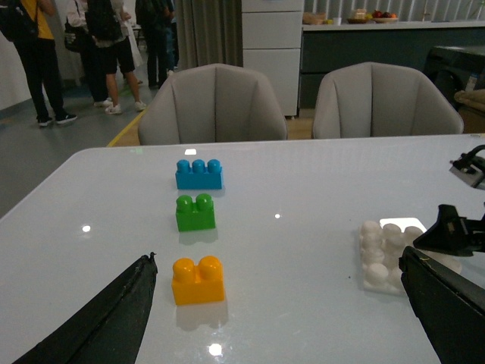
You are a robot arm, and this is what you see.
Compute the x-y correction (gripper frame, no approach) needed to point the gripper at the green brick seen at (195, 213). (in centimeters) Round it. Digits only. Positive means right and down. -9, 22
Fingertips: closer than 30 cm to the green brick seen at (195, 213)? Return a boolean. false
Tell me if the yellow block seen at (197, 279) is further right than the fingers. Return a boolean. false
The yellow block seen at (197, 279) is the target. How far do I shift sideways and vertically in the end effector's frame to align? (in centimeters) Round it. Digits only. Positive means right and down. -6, 21
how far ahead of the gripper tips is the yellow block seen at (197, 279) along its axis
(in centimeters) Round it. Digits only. 19
